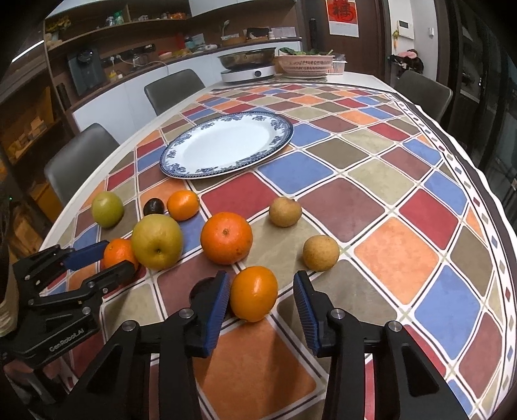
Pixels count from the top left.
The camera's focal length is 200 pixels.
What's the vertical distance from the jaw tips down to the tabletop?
0.8 in
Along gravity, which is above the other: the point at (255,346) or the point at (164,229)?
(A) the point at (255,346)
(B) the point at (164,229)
(B)
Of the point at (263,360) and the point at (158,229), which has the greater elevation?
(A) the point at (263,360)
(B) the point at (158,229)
(B)
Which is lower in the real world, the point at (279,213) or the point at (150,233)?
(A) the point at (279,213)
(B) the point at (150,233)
(A)
